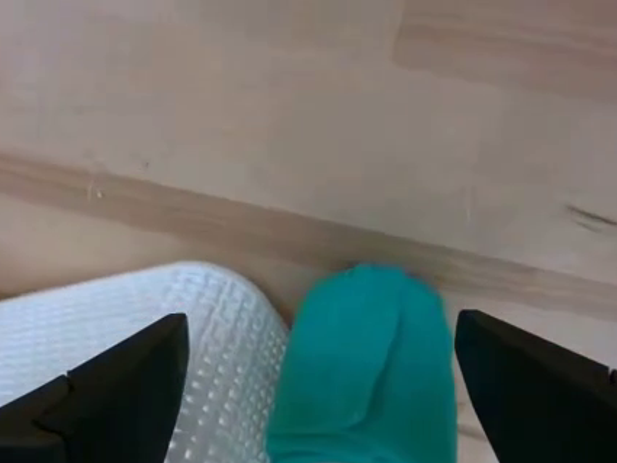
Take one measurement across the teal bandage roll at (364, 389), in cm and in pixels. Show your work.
True size ≈ 4.5 cm
Edge pixels: (279, 380), (455, 400)
Apparent size = sqrt((455 - 279)^2 + (400 - 380)^2) = 177 px
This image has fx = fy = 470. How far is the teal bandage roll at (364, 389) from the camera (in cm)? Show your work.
Distance from the camera = focal length * true size / apparent size = 470 * 4.5 / 177 = 11.9 cm
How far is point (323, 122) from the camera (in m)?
0.11
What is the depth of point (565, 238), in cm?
11.3
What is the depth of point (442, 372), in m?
0.12
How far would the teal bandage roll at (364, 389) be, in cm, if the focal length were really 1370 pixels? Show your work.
Distance from the camera = focal length * true size / apparent size = 1370 * 4.5 / 177 = 34.8 cm
